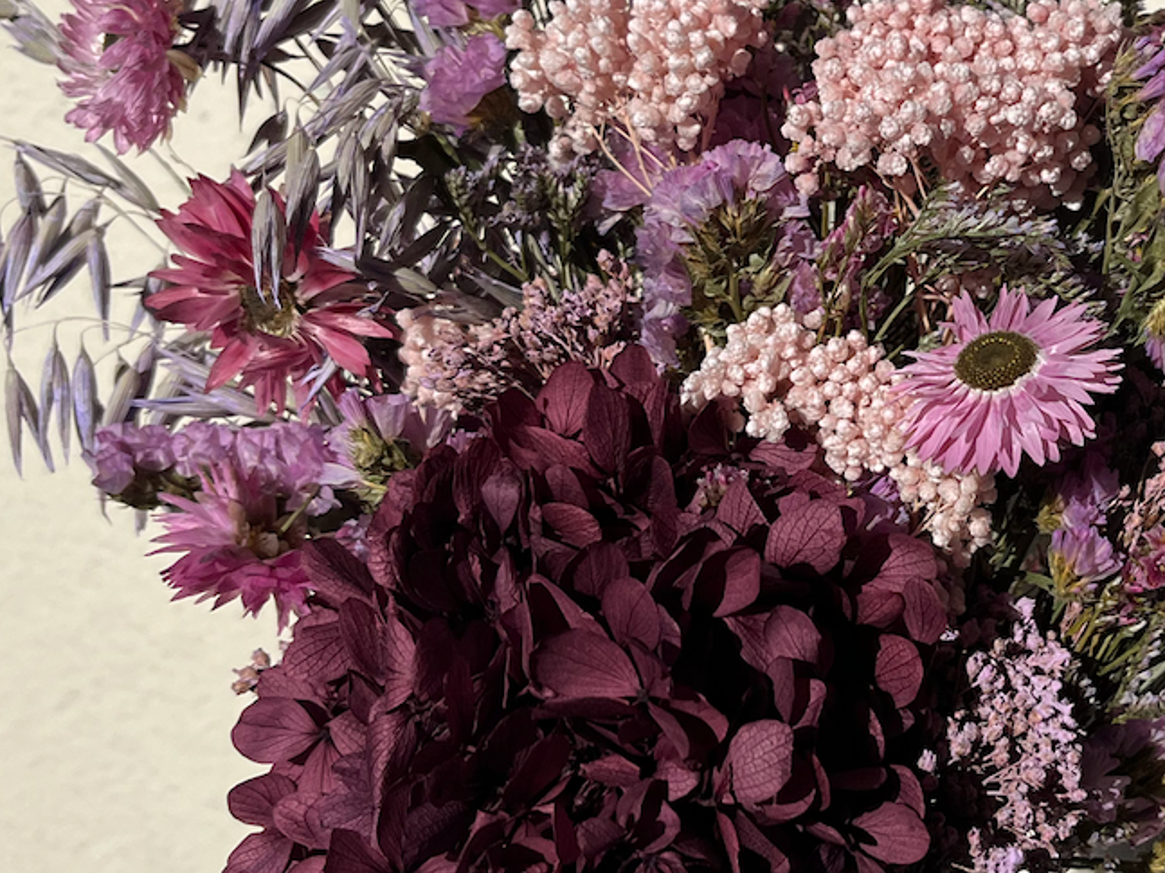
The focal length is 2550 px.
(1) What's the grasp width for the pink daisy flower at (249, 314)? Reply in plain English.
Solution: roughly 51 mm
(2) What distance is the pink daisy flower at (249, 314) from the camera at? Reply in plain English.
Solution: The camera is 506 mm from the pink daisy flower at (249, 314).
